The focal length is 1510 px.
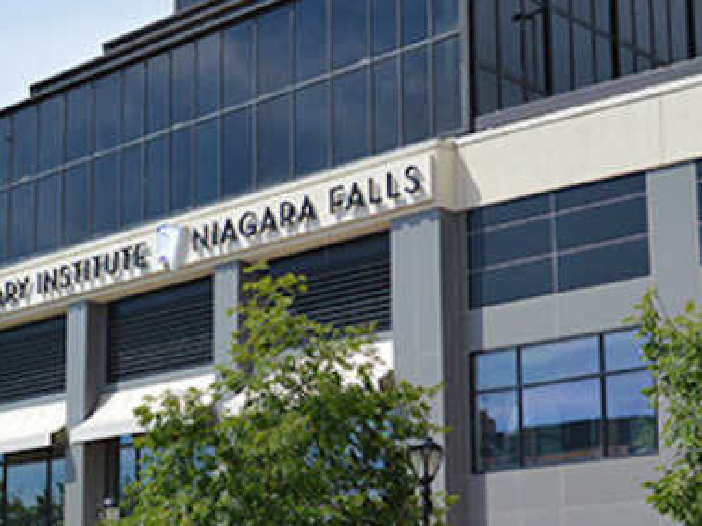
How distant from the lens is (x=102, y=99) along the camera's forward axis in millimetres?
42294

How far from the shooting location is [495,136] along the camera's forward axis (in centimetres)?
3144

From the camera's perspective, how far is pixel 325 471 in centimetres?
2170

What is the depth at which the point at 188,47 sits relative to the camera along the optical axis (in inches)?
1571

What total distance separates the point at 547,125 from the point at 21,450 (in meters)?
19.2

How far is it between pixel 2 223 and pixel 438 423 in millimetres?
19031

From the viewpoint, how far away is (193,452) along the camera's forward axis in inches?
882

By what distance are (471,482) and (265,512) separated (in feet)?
33.1

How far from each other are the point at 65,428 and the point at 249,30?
454 inches

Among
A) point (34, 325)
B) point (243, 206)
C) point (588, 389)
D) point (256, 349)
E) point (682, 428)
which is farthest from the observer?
point (34, 325)

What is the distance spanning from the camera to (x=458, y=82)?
108ft

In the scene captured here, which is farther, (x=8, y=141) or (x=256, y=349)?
(x=8, y=141)

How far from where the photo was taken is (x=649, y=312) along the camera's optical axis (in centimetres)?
1754

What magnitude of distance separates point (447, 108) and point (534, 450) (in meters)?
7.88

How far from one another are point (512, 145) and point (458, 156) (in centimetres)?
144

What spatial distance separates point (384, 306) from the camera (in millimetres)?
32988

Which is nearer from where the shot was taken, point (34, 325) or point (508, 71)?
point (508, 71)

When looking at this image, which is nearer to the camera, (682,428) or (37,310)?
(682,428)

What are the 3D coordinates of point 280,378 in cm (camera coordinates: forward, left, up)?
(2220, 104, -171)

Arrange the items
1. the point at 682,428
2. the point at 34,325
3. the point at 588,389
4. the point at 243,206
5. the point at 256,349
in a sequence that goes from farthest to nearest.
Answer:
the point at 34,325
the point at 243,206
the point at 588,389
the point at 256,349
the point at 682,428

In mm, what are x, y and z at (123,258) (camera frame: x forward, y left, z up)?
(39096, 5863, 111)

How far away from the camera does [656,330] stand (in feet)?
57.4

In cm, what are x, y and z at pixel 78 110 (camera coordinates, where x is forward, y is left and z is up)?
(4300, 766, 429)
